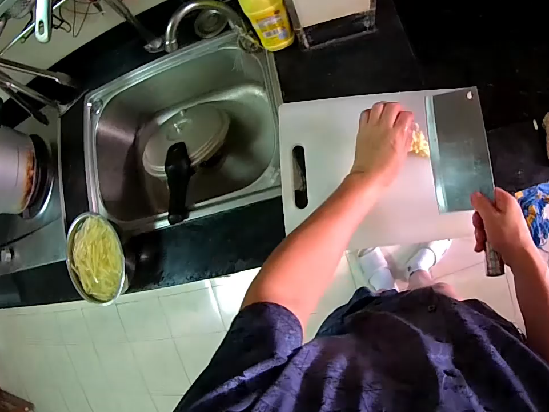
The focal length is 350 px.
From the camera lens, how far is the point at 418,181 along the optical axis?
55.4 cm

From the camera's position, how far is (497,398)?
220 millimetres

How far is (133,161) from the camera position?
95.9 cm

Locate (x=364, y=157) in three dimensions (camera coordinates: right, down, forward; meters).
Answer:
(0.132, -0.071, 0.500)

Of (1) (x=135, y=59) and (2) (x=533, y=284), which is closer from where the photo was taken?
(2) (x=533, y=284)

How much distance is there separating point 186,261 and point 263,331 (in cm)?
40.4

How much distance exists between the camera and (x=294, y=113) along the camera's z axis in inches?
24.63

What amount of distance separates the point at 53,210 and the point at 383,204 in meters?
0.806

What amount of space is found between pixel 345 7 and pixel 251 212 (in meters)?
0.399

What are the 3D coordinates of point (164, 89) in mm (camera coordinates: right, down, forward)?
(-299, -288, 850)

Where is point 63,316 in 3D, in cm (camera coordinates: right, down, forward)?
(-119.2, 61.5, 160.4)

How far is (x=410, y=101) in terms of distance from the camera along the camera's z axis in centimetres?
52.9

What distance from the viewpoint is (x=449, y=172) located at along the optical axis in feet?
1.570

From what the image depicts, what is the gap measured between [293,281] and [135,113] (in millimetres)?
712

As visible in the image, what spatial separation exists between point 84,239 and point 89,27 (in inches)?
17.33

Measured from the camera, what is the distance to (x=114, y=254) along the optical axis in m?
0.658

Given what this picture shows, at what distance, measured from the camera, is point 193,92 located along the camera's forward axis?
89.9 centimetres

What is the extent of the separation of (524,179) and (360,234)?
33.0 centimetres

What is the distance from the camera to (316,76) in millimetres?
694
